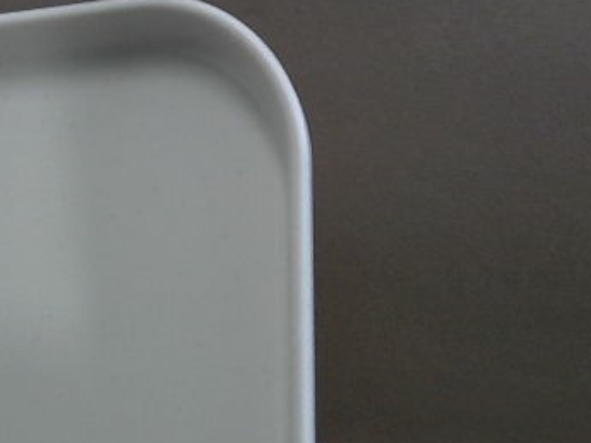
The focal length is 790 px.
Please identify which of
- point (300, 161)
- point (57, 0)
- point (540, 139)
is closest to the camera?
point (300, 161)

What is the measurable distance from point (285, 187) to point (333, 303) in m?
0.05

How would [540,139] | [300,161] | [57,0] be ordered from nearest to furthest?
1. [300,161]
2. [540,139]
3. [57,0]

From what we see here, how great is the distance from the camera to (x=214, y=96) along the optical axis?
0.18m

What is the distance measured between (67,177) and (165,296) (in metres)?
0.04

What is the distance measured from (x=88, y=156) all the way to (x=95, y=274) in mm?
28

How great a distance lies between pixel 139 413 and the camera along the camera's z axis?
180mm

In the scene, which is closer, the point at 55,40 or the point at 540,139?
the point at 55,40

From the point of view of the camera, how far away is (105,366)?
181mm

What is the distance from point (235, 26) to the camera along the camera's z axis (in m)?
0.18

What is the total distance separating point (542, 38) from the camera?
8.08 inches

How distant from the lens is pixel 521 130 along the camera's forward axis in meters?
0.21

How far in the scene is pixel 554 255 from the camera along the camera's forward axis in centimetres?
20.2

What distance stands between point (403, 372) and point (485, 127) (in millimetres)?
67

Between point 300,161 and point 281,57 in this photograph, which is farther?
point 281,57

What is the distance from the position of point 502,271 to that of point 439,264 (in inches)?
0.61

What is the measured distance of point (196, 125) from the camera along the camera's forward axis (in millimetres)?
182

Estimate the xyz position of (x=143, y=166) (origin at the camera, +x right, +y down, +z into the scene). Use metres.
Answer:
(-0.036, -0.013, 0.182)

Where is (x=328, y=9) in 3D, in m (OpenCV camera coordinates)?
(0.009, -0.059, 0.219)

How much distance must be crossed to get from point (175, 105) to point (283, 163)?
2.9 centimetres

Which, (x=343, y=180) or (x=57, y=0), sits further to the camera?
(x=57, y=0)

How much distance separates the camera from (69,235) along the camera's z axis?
18.5 centimetres

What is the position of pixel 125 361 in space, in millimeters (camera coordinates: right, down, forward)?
(-39, 32, 181)
